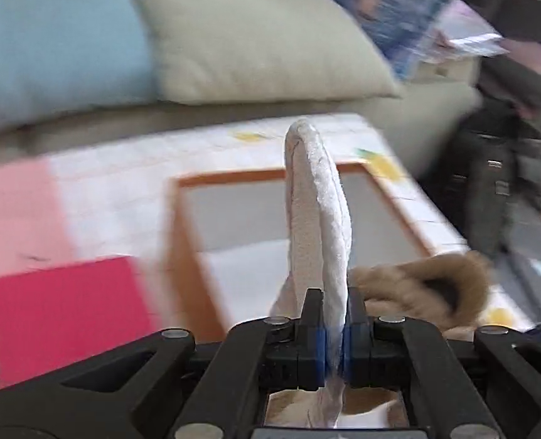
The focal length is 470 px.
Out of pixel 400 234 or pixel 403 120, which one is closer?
pixel 400 234

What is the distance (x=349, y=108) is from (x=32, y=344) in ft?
2.259

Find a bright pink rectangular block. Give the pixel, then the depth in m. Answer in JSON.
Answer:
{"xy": [66, 321], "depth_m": 0.273}

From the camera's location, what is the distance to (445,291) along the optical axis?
10.20 inches

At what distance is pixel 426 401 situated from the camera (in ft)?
0.225

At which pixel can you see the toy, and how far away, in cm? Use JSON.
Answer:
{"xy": [430, 283], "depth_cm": 26.4}

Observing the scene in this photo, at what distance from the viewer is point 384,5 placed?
2.834 feet

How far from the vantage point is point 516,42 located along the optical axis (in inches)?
57.02

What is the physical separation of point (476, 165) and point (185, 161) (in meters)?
0.652

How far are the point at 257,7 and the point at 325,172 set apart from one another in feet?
2.094

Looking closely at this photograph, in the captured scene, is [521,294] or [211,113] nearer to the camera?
[211,113]

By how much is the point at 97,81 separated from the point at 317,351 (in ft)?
1.790

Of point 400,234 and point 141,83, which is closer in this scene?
point 400,234

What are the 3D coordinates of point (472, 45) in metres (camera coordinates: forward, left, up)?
(0.951, -0.458, 0.402)

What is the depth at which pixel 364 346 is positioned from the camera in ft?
0.337

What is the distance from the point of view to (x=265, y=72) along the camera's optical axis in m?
0.642

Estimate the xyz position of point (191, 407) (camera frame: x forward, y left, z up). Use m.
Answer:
(0.071, 0.014, -0.031)

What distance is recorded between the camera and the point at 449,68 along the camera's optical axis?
0.978 meters

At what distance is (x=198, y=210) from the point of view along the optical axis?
1.367 ft
